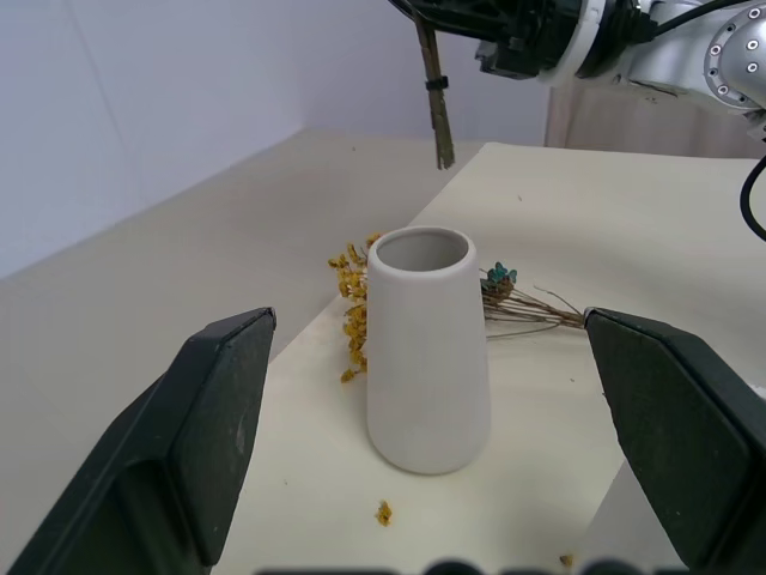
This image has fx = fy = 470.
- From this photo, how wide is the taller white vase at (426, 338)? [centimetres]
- 6.6 centimetres
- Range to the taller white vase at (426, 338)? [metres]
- 0.235 metres
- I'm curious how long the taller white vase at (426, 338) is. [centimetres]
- 14.5 centimetres
